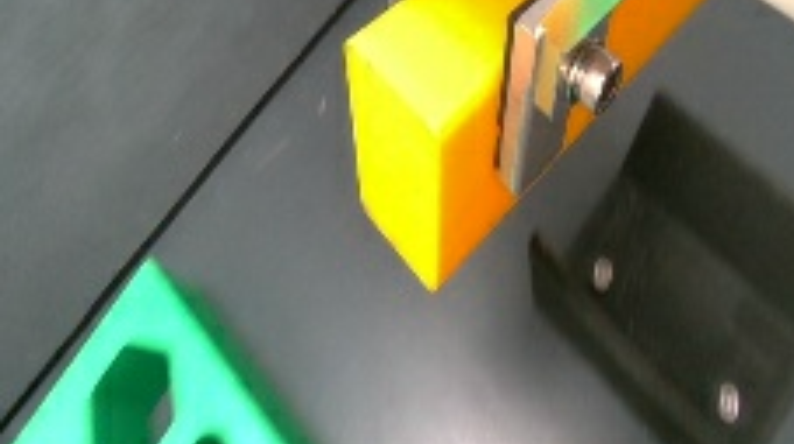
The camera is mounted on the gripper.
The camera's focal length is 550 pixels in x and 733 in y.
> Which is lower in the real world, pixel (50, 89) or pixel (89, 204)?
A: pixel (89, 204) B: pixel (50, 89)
A: pixel (89, 204)
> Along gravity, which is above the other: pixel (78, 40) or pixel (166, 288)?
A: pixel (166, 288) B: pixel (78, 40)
B: pixel (78, 40)
